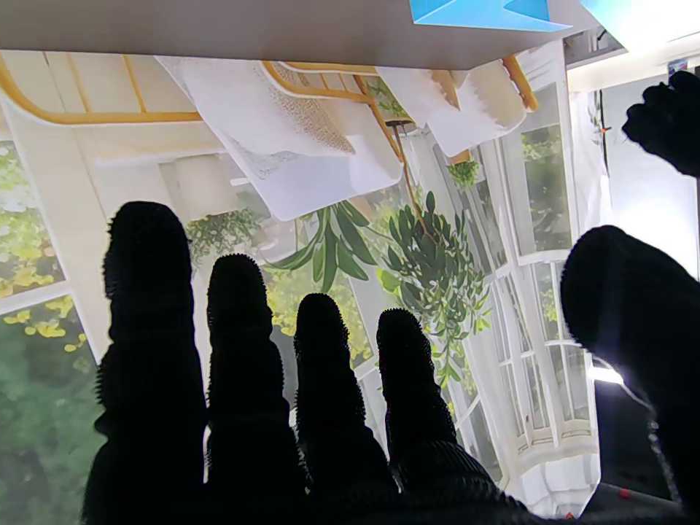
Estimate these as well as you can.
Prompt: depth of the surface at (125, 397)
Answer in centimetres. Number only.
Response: 7.6

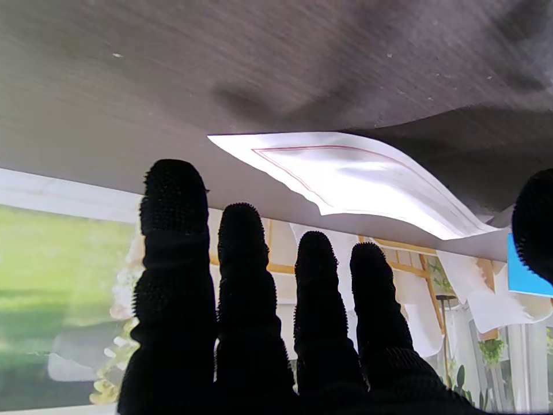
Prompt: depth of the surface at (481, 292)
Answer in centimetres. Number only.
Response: 78.7

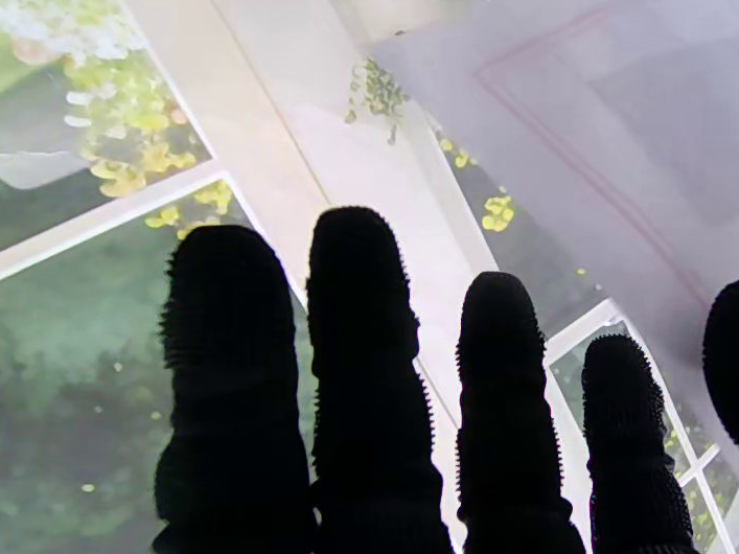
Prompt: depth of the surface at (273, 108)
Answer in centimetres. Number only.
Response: 38.2

